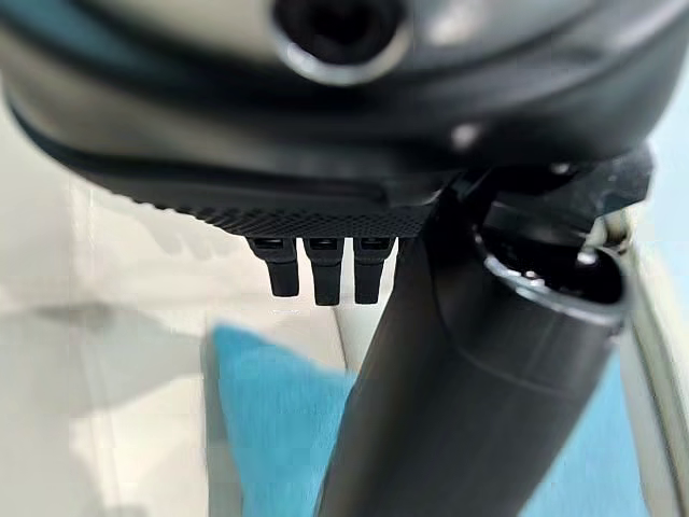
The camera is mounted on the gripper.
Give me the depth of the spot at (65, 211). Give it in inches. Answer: 8.5 inches.
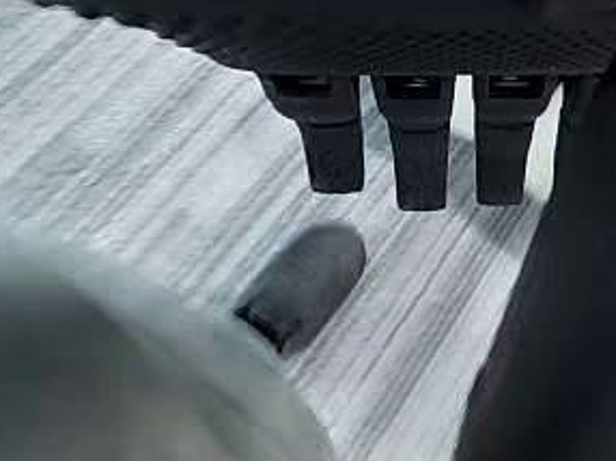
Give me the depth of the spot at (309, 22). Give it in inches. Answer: 2.8 inches.
